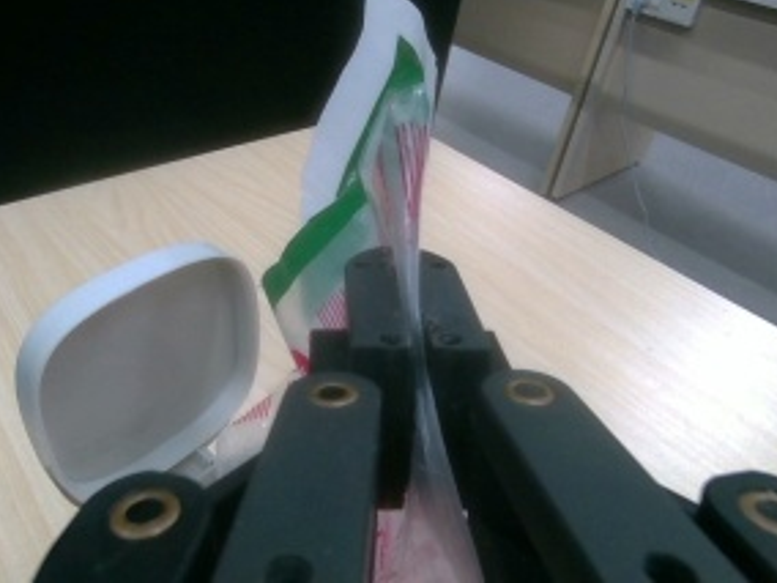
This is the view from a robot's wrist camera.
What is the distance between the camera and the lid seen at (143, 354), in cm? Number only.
16.9
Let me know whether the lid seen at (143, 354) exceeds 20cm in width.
No.
